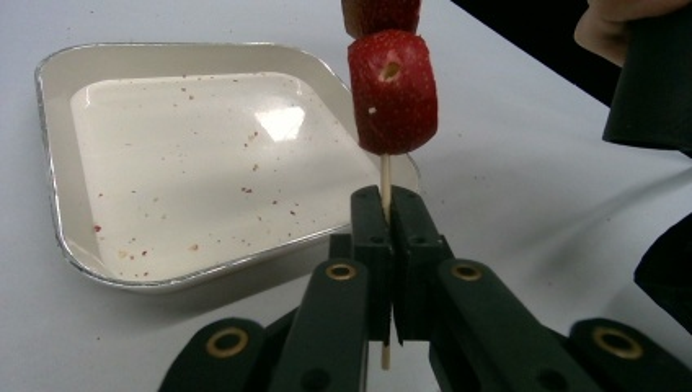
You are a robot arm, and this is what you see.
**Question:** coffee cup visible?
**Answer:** No

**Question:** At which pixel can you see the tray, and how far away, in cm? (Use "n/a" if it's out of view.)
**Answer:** (188, 164), 16 centimetres

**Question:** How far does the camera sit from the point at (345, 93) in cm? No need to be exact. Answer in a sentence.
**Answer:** Measured from the camera, the point at (345, 93) is 22 centimetres away.

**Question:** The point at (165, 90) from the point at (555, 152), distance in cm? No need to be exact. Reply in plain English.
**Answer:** Straight-line distance, the point at (165, 90) to the point at (555, 152): 28 centimetres.

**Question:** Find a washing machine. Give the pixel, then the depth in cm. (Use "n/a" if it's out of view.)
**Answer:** n/a

